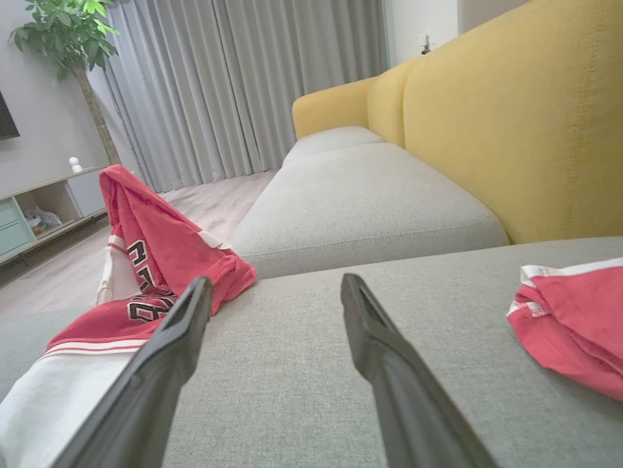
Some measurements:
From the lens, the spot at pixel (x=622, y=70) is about 17.2 inches away.
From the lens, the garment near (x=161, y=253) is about 13.3 inches away.
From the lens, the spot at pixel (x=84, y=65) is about 111.6 inches away.
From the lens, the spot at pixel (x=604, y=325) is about 8.6 inches away.
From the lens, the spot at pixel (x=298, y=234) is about 25.2 inches away.
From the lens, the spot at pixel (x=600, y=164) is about 18.9 inches away.
